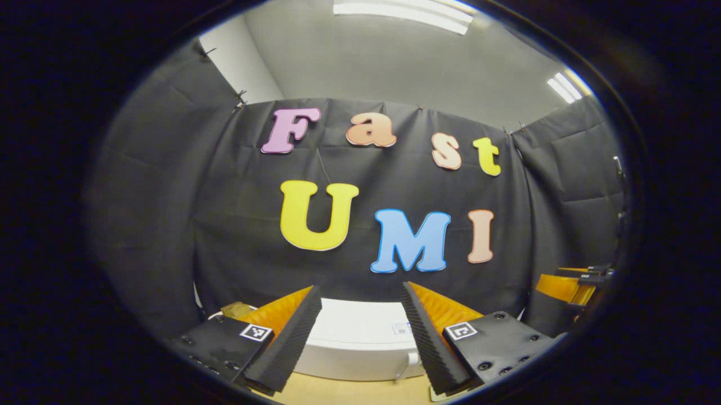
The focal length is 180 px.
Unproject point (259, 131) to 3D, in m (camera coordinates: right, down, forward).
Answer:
(-0.568, -0.492, 0.826)

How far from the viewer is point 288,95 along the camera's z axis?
210.1cm

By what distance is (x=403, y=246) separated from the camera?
0.742 meters

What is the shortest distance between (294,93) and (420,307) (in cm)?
298.5

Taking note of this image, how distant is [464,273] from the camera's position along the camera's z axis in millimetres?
718

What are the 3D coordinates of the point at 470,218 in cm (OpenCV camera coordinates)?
(54.7, 6.4, 77.1)

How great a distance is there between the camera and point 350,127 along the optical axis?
879 millimetres

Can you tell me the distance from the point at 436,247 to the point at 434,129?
2.479 feet

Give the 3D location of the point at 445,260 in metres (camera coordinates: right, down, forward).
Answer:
(0.400, 0.282, 0.734)

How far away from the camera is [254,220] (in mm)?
709

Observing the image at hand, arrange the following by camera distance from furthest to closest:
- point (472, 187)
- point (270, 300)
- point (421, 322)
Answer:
point (472, 187) > point (270, 300) > point (421, 322)

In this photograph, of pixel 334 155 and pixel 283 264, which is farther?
pixel 334 155

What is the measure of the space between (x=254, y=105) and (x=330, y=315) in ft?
4.569

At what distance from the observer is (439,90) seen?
63.68 inches

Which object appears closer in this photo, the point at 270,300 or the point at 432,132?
the point at 270,300

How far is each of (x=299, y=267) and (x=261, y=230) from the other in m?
0.252

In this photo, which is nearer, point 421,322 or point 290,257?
point 421,322

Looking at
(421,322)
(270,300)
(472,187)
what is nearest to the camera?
(421,322)

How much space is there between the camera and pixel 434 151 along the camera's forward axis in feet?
2.774

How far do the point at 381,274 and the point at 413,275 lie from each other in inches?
5.80

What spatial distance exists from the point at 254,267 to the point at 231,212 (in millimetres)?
314

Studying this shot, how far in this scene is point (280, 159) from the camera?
2.626 feet

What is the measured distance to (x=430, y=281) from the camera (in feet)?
2.354
